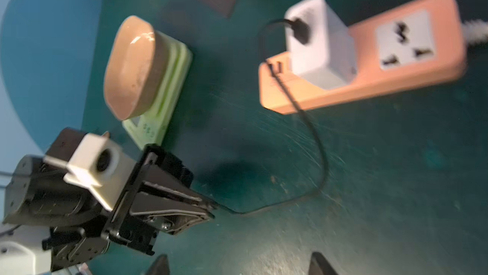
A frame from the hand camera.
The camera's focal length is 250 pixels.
Break down the path from the hand to the matte peach power strip at (410, 48) into its three gripper-frame parts.
1. left by 12.3 cm, up by 5.5 cm and forward by 12.1 cm
2. right by 12.3 cm, down by 5.5 cm and forward by 12.1 cm
3. right by 12.3 cm, up by 5.5 cm and forward by 12.1 cm
4. left by 12.3 cm, down by 5.5 cm and forward by 12.1 cm
3.

Estimate the gripper-frame move that brings the fingertips to the white charger cube at (322, 59).
1. left by 5.9 cm, up by 5.0 cm and forward by 11.1 cm
2. right by 5.9 cm, up by 5.0 cm and forward by 11.1 cm
3. left by 5.9 cm, down by 5.0 cm and forward by 11.1 cm
4. right by 5.9 cm, down by 5.0 cm and forward by 11.1 cm
2.

